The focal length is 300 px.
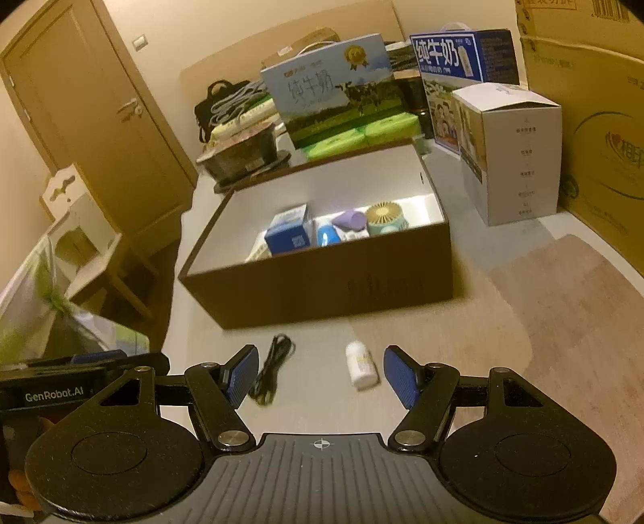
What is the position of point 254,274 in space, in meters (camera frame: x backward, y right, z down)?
(-0.348, -0.078, -0.006)

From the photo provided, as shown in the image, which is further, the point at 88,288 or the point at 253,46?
the point at 253,46

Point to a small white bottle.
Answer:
(361, 364)

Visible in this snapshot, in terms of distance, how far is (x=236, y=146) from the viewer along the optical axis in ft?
2.016

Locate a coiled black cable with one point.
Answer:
[272,371]

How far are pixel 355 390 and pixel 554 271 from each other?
0.299 meters

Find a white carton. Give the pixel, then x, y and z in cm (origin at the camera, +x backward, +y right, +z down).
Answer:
(511, 153), at (-31.9, 25.5, -16.8)

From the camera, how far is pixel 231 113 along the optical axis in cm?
107.3

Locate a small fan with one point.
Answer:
[384, 216]

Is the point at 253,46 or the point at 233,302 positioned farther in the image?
the point at 253,46

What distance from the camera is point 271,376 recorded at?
360mm

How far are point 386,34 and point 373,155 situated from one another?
63.27 inches

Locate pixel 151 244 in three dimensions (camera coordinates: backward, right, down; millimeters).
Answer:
(-1949, -1237, -253)

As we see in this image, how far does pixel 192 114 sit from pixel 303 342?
171.3 cm

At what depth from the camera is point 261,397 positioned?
343 millimetres

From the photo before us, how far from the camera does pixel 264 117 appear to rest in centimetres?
108.6

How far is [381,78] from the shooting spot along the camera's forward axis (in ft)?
1.796

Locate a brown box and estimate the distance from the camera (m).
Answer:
(322, 290), 0.356 m

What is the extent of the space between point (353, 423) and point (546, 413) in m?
0.259

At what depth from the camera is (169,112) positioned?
144.2cm

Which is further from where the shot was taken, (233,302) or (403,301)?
(233,302)

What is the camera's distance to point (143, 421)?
0.056 meters

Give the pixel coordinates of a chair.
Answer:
(81,242)
